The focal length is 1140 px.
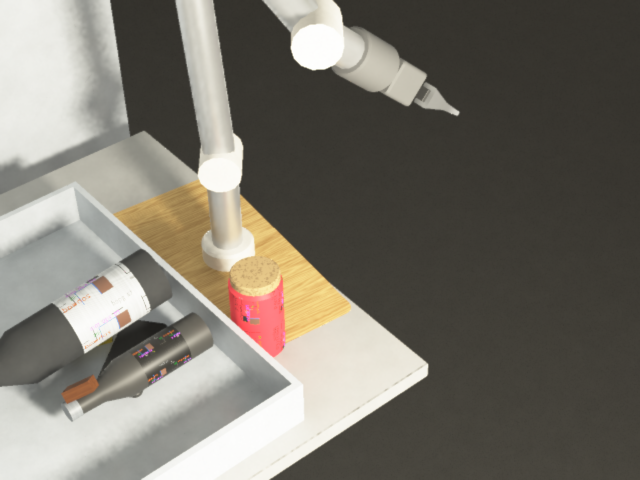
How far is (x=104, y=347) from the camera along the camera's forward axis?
1.718 m

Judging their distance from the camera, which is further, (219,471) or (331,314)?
(331,314)

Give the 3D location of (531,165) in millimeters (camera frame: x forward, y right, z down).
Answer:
(3518, 655, -231)

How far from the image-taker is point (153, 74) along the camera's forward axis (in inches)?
154.82

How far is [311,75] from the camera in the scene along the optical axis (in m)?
3.916

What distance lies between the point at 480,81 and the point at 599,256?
0.929 m

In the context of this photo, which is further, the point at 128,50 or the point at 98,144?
the point at 128,50

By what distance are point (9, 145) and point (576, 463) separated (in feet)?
4.846

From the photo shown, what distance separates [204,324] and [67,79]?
660 millimetres

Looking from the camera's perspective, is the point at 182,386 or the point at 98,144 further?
the point at 98,144

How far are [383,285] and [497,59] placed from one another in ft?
4.043

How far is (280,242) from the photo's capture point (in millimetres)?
1900

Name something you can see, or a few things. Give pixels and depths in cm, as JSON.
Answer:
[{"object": "block", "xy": [80, 389], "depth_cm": 154.9}]

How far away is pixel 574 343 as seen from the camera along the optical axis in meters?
2.944

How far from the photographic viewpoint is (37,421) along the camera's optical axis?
63.42 inches

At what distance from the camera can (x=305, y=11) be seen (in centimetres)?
142.3

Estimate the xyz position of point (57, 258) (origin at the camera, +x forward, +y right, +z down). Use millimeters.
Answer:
(1872, -433, 31)

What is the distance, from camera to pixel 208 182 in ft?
5.676
